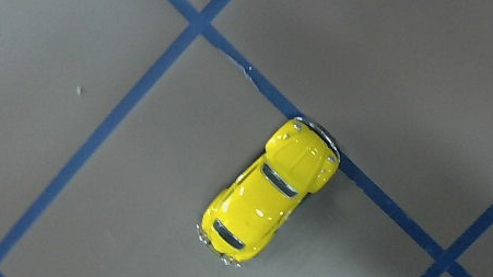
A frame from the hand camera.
### What's the real length of the yellow beetle car located at (x=241, y=221), longest dimension in centimeters?
10.5 centimetres

### Confirm or deny: the yellow beetle car located at (x=241, y=221) is wider than 2 centimetres.
yes

### What is the depth value of the yellow beetle car located at (x=241, y=221) in centimeters?
30.7 centimetres

